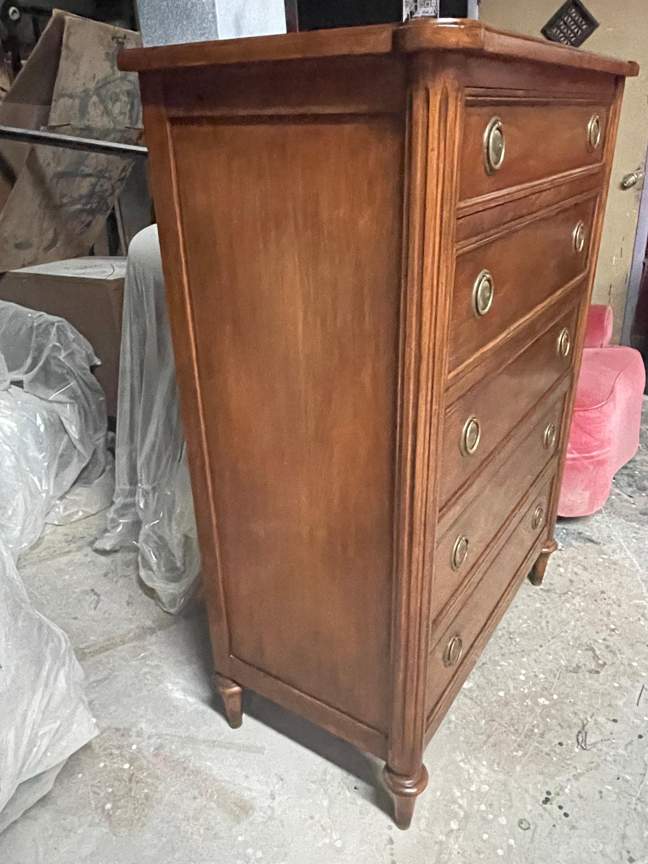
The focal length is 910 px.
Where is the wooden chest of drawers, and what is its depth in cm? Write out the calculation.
Position in the image: (374, 346)
Opposite edges: (392, 26), (398, 824)
Size in pixels = sqrt((398 - 392)^2 + (824 - 26)^2) = 798 px
True size ≈ 119.5 cm
Depth = focal length * true size / size in pixels = 910 * 119.5 / 798 = 136.3 cm
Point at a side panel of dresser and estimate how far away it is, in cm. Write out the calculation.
Position in the image: (194, 312)
Opposite edges: (271, 68), (323, 726)
Size in pixels = sqrt((323 - 271)^2 + (726 - 68)^2) = 660 px
True size ≈ 100.7 cm
Depth = focal length * true size / size in pixels = 910 * 100.7 / 660 = 138.8 cm
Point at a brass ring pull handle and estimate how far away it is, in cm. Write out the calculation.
Position in the image: (494, 146)
Opposite edges: (492, 174), (495, 117)
Size in pixels = sqrt((495 - 492)^2 + (174 - 117)^2) = 57 px
True size ≈ 7.6 cm
Depth = focal length * true size / size in pixels = 910 * 7.6 / 57 = 121.3 cm
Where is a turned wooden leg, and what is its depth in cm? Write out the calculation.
Position in the image: (404, 793)
Opposite edges: (402, 830), (405, 774)
Size in pixels = sqrt((405 - 402)^2 + (830 - 774)^2) = 56 px
True size ≈ 9.6 cm
Depth = focal length * true size / size in pixels = 910 * 9.6 / 56 = 156.0 cm
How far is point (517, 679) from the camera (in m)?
1.912
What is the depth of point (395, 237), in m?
1.178
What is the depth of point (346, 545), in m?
1.431
